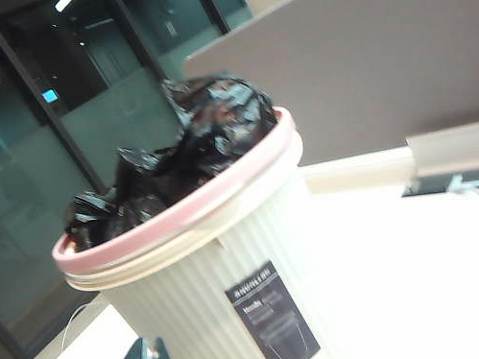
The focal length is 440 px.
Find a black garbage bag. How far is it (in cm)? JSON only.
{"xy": [191, 145], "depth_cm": 34.3}
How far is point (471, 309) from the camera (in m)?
0.437
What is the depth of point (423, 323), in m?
0.453
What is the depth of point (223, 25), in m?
4.266
